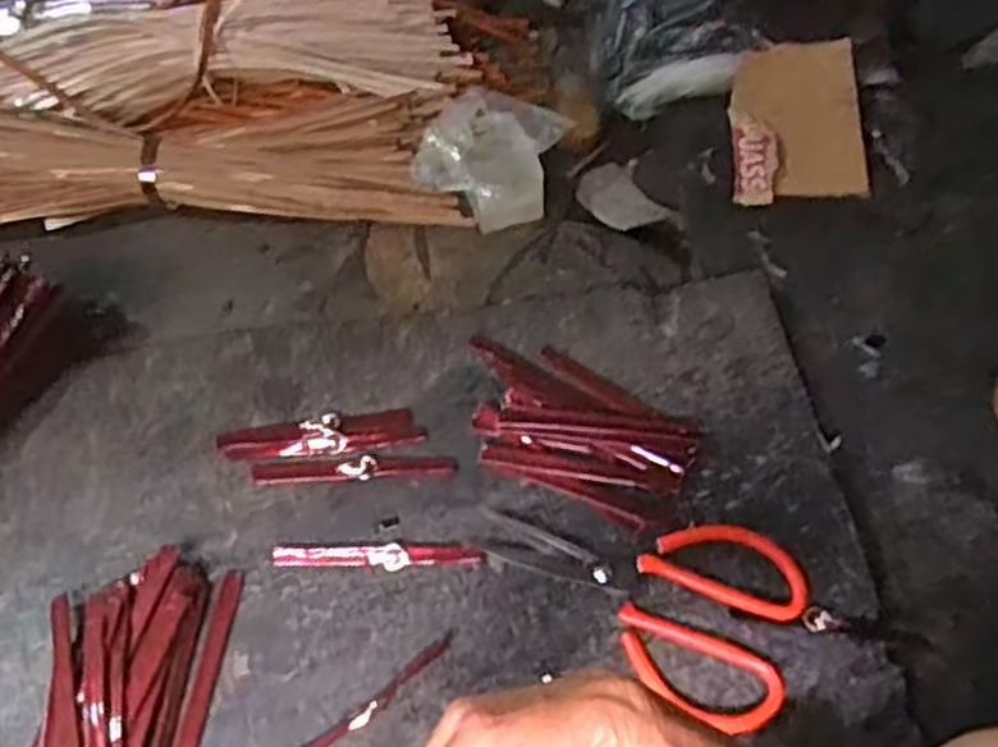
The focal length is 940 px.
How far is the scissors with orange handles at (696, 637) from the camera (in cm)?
63.4
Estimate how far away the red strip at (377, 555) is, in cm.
65.1
